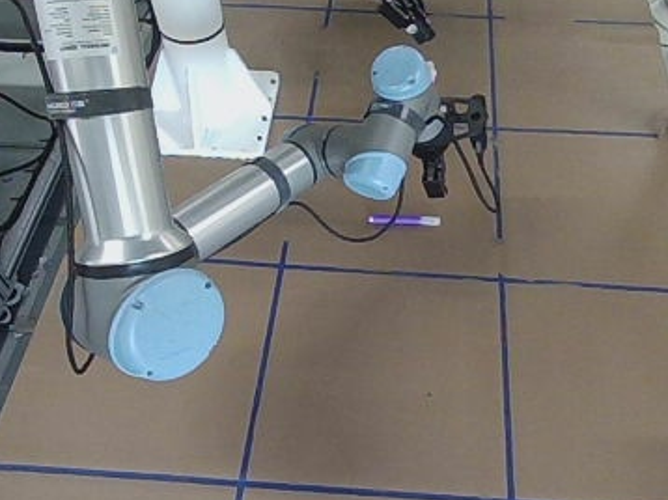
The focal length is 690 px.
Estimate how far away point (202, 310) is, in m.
0.692
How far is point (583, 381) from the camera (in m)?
1.122
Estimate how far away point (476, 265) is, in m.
1.260
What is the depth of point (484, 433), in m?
1.069
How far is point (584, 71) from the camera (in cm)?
157.7
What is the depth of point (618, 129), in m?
1.465
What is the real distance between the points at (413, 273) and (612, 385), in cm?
38.8
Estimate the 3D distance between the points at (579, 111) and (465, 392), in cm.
74.5
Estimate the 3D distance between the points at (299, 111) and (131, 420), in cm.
75.9
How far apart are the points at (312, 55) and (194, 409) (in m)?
0.917
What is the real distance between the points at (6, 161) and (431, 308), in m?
1.922
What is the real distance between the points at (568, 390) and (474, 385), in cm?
14.9
